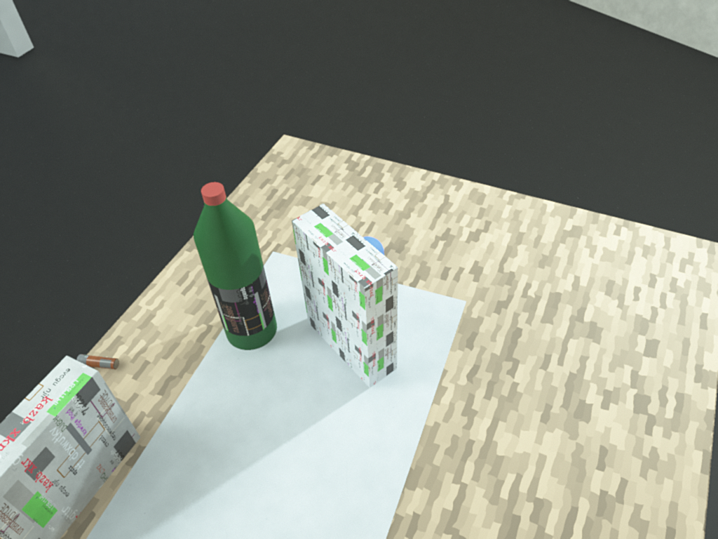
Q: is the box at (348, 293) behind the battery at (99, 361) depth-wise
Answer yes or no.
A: No
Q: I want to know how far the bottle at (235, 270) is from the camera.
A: 88.0 cm
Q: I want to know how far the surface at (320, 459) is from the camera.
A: 88.7 cm
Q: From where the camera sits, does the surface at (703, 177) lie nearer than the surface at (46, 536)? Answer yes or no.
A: No
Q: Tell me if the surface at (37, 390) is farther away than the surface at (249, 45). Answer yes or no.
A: No
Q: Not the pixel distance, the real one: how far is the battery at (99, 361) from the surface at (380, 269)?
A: 51.5 cm
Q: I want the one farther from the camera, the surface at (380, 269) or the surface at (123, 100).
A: The surface at (123, 100)
